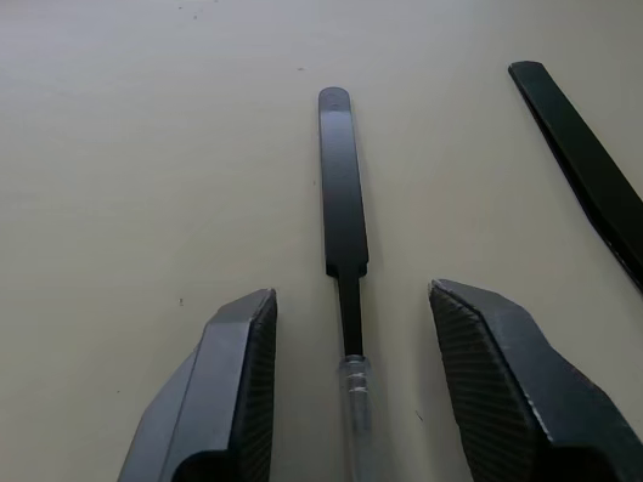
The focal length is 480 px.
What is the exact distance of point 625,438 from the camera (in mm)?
56

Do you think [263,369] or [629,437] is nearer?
[629,437]

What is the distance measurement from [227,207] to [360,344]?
52mm

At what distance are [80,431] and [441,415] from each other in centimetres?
6.9

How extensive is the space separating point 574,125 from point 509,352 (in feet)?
0.364

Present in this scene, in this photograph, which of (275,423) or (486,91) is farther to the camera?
(486,91)

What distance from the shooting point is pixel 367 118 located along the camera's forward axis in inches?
6.14

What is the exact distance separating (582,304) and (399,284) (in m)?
0.042

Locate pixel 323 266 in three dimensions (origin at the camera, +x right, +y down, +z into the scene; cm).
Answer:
(0.0, 0.6, 11.6)

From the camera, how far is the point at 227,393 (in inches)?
2.49

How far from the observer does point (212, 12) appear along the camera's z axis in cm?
20.4

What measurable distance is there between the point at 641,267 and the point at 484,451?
0.235 ft

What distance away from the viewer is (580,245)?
0.122m

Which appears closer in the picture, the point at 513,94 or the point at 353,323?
the point at 353,323

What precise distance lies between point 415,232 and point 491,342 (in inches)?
2.18

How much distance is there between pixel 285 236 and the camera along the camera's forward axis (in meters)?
0.121

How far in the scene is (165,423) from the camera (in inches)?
2.39

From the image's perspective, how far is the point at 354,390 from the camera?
0.095 meters

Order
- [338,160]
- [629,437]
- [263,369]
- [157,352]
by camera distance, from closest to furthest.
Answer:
1. [629,437]
2. [263,369]
3. [157,352]
4. [338,160]

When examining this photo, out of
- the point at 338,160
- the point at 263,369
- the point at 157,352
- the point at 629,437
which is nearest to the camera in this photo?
the point at 629,437

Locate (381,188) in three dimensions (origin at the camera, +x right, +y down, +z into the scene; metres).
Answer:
(0.016, -0.014, 0.134)

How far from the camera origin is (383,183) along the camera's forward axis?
0.444 feet

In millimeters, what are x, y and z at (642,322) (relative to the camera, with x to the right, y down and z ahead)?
(72, 18, 108)
